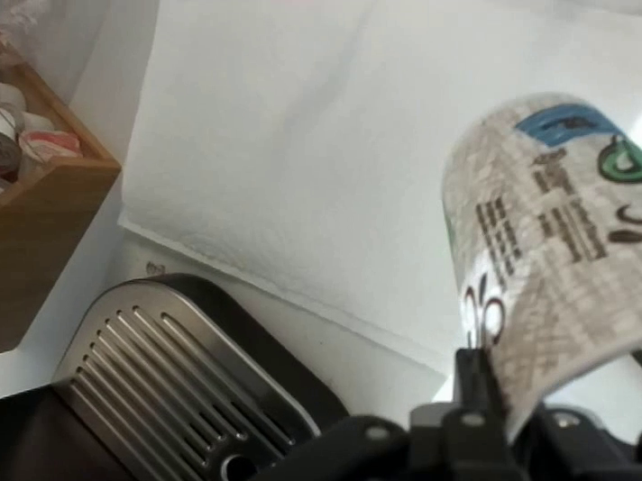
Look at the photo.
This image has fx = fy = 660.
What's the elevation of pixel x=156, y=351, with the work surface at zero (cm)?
3.8
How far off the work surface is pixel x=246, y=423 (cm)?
3.8
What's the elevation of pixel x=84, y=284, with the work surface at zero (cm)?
0.0
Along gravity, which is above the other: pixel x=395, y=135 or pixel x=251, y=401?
pixel x=251, y=401
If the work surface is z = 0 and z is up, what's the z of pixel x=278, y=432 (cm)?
3.8
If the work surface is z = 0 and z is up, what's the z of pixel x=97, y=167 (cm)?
1.9
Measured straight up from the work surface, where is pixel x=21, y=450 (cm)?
8.7
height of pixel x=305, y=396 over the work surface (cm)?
2.5
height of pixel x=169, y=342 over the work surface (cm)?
3.8
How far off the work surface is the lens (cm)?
33.1
